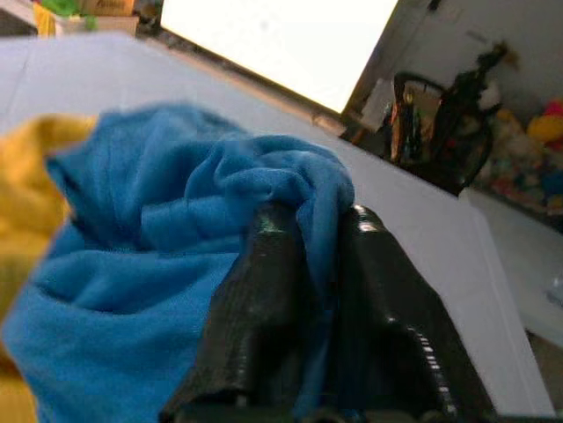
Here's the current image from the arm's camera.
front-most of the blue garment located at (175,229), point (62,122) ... the blue garment located at (175,229)
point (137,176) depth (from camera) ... 12.1 cm
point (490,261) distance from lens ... 52.0 cm
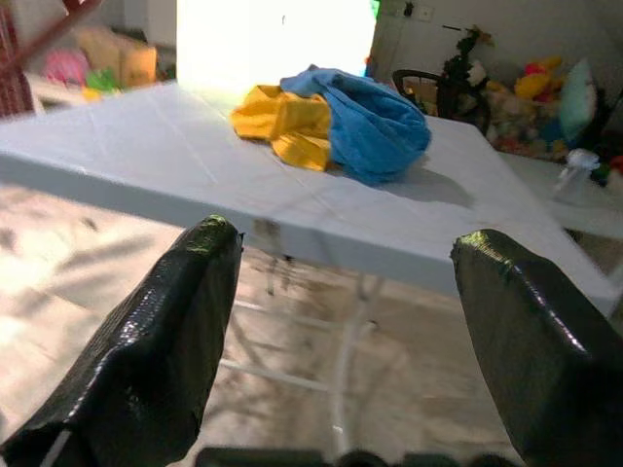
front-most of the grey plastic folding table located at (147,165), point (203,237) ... point (203,237)
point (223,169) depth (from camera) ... 47.3 cm
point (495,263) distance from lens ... 8.0 cm
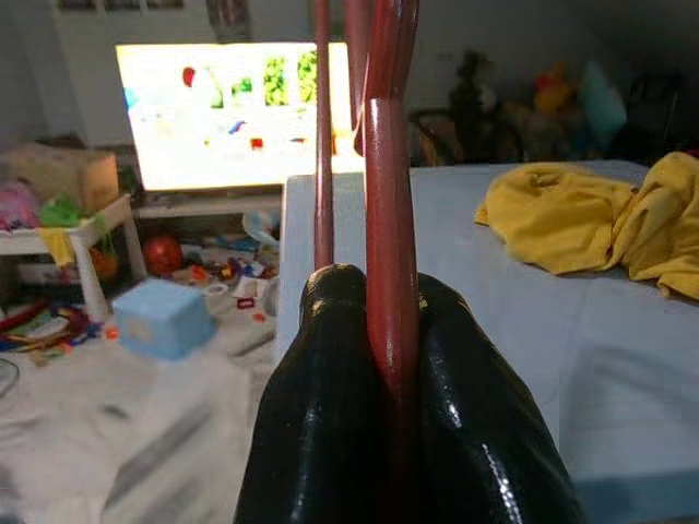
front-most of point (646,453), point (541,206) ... point (646,453)
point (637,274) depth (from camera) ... 41.7 cm
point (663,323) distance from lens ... 36.8 cm
